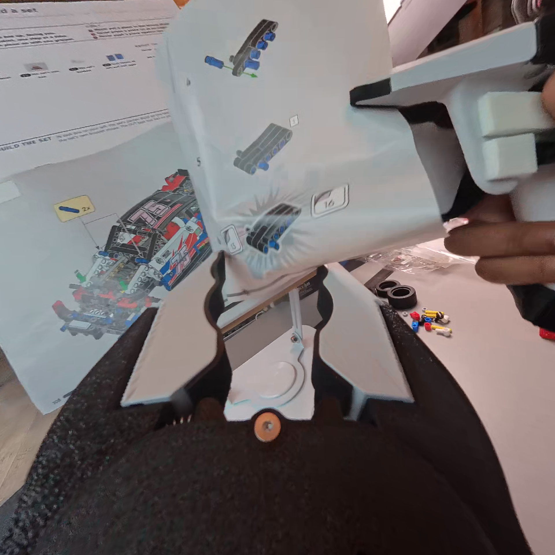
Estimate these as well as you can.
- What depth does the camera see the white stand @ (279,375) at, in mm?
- About 338 mm from the camera.
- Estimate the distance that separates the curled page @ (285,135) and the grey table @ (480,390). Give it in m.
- Somewhere around 0.301 m.
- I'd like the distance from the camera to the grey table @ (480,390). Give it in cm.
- Maybe 23.7 cm.
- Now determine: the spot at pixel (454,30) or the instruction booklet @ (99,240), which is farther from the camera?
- The more distant is the spot at pixel (454,30).
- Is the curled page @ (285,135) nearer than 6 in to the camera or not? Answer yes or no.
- Yes.
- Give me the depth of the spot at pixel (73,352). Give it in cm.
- Its depth is about 19.2 cm.
